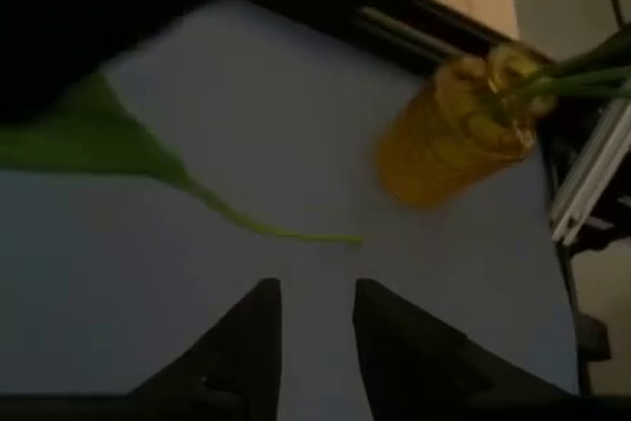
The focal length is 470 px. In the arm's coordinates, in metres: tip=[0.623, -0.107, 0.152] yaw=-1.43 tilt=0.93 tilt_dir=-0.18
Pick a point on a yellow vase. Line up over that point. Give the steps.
Yellow vase: pixel (455, 124)
Going straight down, the gripper lands at: (190, 395)
Offset right in the image ~ 0.115 m
Offset up in the image ~ 0.134 m
Image right, in the arm's axes = (cos(yaw), sin(yaw)) = (cos(-1.43), sin(-1.43)) = (0.140, -0.990)
Image up, in the arm's axes = (-sin(yaw), cos(yaw)) = (0.990, 0.140)
Move = offset right * image right + offset up * image up = 0.115 * (0.140, -0.990) + 0.134 * (0.990, 0.140) = (0.149, -0.095) m
Target = tip + move = (0.623, -0.107) + (0.149, -0.095) = (0.772, -0.202) m
Distance to move = sqrt(0.149**2 + (-0.095)**2) = 0.177 m
Lined up before the move (within 0.02 m)? 0.177 >= 0.02, so no
